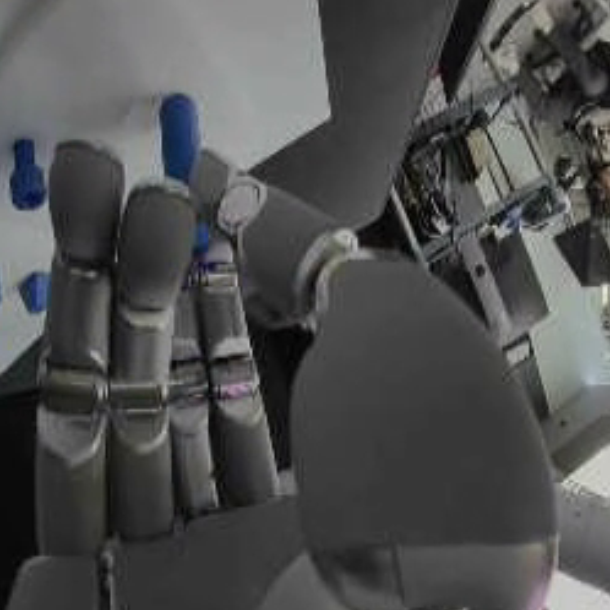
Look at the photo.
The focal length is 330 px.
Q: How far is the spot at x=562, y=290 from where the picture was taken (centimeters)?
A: 279.6 centimeters
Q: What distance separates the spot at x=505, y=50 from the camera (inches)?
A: 68.2 inches
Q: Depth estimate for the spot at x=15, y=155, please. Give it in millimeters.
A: 89 millimeters
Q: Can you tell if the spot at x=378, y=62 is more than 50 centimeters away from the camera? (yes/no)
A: no
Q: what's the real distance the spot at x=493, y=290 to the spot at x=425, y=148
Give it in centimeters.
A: 50.9 centimeters
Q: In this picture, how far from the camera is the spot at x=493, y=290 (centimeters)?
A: 114.1 centimeters
